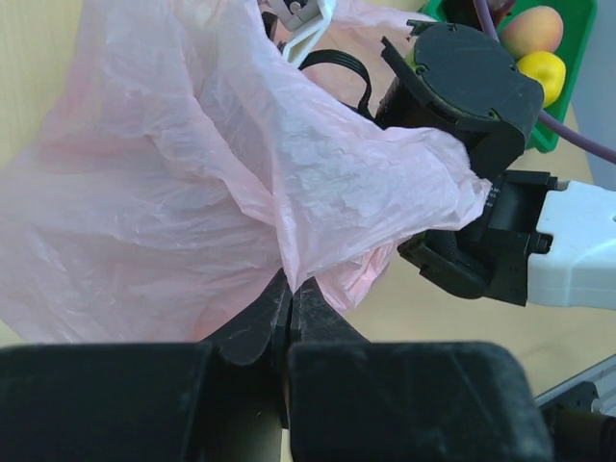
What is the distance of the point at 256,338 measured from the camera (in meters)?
0.08

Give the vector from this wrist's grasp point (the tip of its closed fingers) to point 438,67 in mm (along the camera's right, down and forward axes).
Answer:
(62, -91, 16)

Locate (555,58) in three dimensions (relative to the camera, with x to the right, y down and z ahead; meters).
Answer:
(0.329, -0.239, 0.500)

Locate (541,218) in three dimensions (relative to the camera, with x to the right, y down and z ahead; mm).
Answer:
(129, -10, 208)

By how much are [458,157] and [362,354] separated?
16.6 cm

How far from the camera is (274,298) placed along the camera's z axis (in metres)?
0.11

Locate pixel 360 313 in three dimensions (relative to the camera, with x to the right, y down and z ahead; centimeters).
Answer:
(4.9, 7.6, 37.4)

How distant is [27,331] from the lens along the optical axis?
24.5 cm

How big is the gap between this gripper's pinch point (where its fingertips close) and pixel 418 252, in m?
0.10

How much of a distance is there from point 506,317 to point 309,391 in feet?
1.68

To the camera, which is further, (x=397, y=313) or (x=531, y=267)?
(x=397, y=313)

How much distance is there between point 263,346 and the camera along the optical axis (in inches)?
2.94

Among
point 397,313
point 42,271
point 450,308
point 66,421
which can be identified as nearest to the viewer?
point 66,421

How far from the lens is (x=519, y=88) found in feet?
0.56

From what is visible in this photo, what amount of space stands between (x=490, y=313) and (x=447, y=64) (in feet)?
1.23

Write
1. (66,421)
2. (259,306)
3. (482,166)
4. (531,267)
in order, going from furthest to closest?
(531,267) → (482,166) → (259,306) → (66,421)

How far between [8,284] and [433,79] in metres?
0.28

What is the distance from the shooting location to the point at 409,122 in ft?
0.60

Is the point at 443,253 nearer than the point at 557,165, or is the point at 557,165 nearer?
the point at 443,253

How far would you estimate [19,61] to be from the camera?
0.913ft

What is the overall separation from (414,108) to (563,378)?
0.50 metres

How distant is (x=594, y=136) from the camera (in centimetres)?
63.5

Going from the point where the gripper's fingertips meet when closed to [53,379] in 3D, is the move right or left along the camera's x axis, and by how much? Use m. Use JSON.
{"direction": "left", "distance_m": 0.016}

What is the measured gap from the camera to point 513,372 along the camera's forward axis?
0.03 metres

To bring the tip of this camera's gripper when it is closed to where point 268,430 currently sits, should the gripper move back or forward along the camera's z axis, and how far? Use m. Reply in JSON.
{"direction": "back", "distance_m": 0.083}

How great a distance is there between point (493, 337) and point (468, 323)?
45 millimetres

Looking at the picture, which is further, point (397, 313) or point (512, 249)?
point (397, 313)
